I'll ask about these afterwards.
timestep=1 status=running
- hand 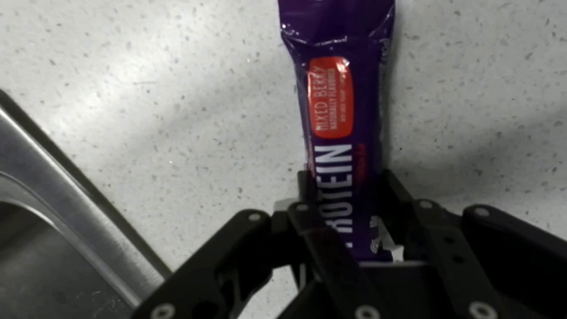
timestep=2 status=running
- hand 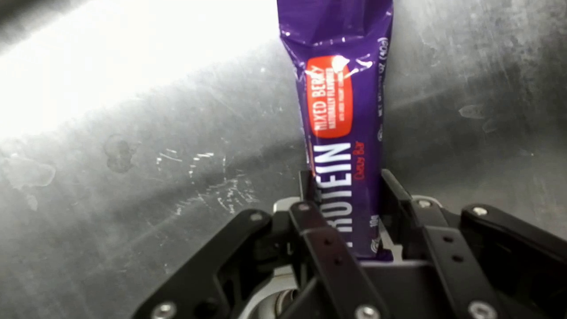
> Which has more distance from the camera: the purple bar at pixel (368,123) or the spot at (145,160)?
the spot at (145,160)
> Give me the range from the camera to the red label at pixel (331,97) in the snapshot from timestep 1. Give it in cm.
13.6 centimetres
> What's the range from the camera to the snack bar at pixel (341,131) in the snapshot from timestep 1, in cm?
14.1 centimetres
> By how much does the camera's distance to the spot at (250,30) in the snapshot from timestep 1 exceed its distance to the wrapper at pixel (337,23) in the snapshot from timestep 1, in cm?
2.6 centimetres
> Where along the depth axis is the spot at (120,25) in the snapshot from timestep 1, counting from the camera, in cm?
15.8 centimetres
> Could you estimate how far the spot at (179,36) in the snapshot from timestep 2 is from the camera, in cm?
17.0 centimetres
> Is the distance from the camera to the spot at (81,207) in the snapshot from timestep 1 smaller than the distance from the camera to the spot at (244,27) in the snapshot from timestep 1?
no
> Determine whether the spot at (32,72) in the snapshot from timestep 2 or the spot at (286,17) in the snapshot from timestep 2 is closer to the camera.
the spot at (286,17) in the snapshot from timestep 2
